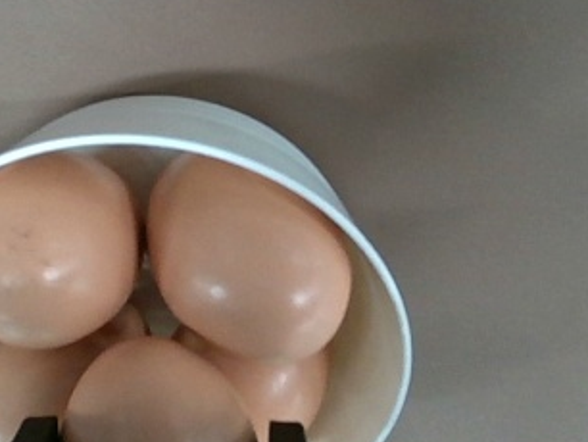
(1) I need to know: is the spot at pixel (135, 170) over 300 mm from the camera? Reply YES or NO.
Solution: NO
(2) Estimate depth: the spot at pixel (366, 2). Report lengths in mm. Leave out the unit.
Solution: 170
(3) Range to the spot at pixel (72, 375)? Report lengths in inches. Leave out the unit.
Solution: 6.7
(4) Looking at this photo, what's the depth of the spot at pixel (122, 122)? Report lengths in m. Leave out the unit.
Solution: 0.153
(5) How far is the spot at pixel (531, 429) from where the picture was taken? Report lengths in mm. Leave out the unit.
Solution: 249
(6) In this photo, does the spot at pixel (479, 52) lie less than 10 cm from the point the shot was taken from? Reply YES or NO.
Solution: NO
